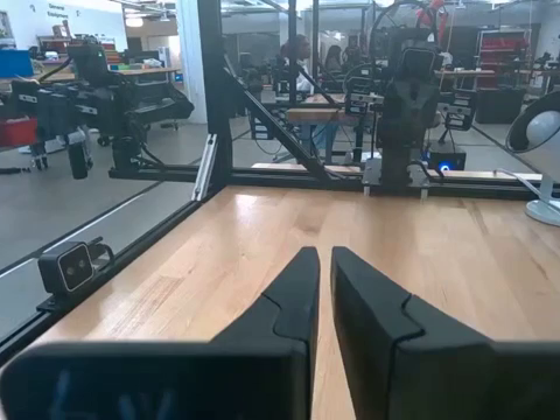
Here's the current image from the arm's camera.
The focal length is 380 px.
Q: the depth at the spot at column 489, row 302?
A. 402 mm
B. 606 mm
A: A. 402 mm
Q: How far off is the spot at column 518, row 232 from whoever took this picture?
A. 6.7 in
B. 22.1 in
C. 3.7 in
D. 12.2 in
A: B. 22.1 in
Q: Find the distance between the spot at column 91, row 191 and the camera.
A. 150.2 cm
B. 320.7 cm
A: B. 320.7 cm
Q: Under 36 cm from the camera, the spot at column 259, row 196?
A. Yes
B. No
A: B. No
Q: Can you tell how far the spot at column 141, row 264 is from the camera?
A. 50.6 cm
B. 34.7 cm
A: A. 50.6 cm
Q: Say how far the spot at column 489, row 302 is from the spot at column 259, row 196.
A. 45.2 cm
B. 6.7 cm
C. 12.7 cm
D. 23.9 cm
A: A. 45.2 cm
